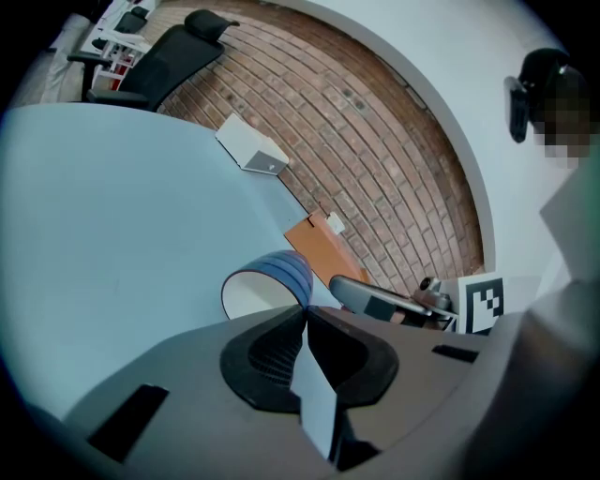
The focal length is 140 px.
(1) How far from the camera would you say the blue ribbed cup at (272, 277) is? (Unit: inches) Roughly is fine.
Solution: I'd estimate 4 in.
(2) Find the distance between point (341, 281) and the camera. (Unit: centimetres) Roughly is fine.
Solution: Estimated at 15 cm.
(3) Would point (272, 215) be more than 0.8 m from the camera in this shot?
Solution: No
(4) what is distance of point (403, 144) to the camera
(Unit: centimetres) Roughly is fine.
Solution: About 41 cm from the camera.
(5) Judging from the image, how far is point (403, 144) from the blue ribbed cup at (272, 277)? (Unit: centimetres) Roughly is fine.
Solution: ~64 cm
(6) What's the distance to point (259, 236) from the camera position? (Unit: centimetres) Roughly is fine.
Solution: 23 cm or so.
